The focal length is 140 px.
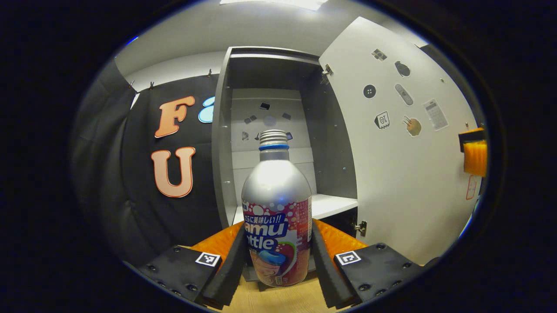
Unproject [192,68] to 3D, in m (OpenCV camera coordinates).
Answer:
(-0.762, -0.891, 0.770)

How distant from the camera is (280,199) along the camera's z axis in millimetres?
91

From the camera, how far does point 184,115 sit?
68.1 centimetres

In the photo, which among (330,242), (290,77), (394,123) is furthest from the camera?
(290,77)

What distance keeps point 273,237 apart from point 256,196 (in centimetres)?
3.7

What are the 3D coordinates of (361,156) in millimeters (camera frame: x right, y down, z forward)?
(216, -9, 336)

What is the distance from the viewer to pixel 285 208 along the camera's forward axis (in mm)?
90

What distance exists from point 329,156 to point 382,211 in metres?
0.304

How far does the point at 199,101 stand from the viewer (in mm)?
725

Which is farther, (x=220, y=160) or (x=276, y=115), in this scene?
(x=276, y=115)

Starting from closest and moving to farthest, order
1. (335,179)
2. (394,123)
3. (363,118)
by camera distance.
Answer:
1. (394,123)
2. (363,118)
3. (335,179)

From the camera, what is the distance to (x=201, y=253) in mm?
61

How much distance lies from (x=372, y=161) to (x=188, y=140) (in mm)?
838

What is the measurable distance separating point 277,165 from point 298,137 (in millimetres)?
548

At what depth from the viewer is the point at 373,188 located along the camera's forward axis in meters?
0.294

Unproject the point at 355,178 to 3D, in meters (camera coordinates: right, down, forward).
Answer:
(0.218, 0.066, 0.371)

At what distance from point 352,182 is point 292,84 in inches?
23.09

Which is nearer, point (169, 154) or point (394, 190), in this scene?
point (394, 190)

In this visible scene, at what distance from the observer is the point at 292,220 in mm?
91

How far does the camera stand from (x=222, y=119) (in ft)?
1.020

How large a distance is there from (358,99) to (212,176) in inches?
28.22

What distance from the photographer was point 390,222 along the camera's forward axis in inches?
8.59

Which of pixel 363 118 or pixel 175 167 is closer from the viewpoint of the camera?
pixel 363 118
